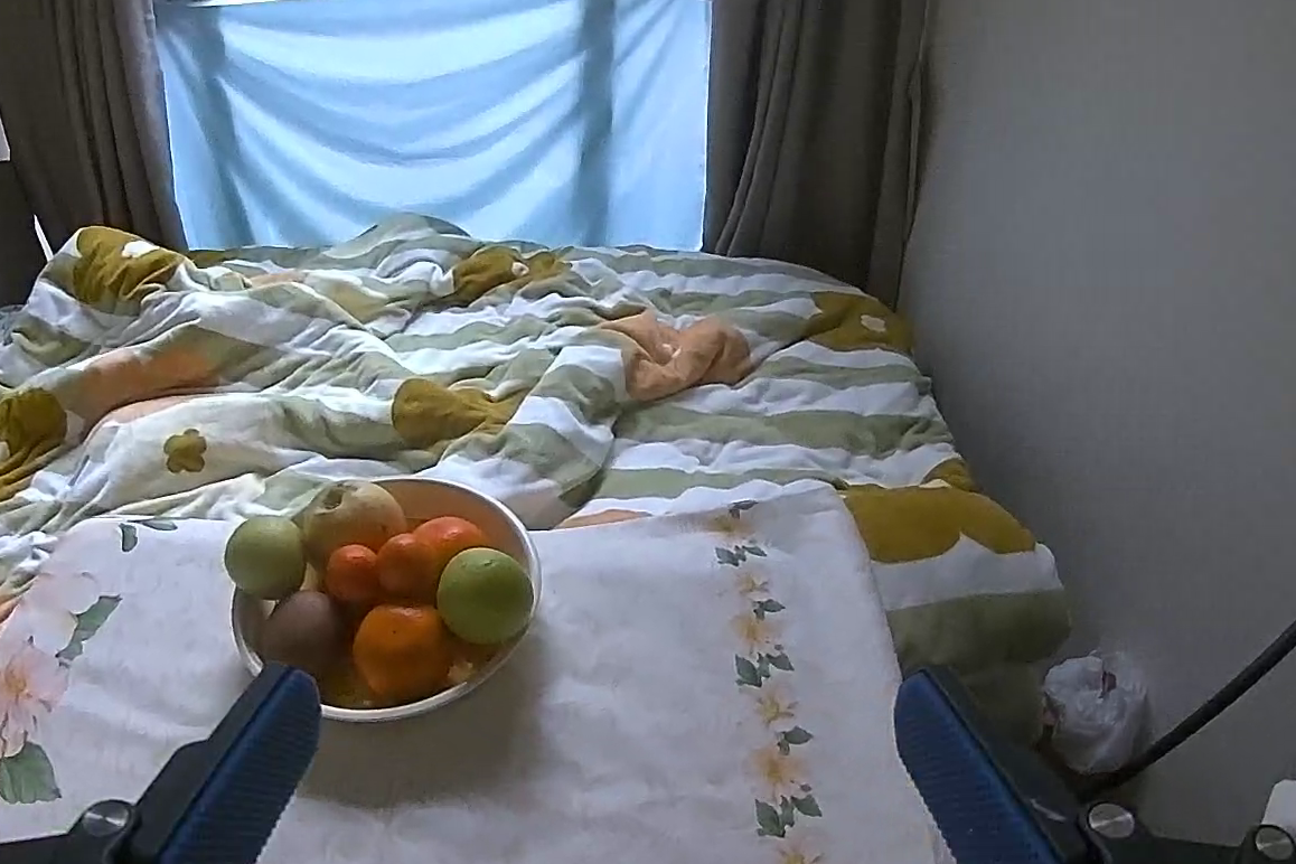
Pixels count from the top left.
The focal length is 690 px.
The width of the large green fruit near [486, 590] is 0.05 metres.
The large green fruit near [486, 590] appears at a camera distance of 0.37 metres.
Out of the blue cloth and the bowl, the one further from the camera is the blue cloth.
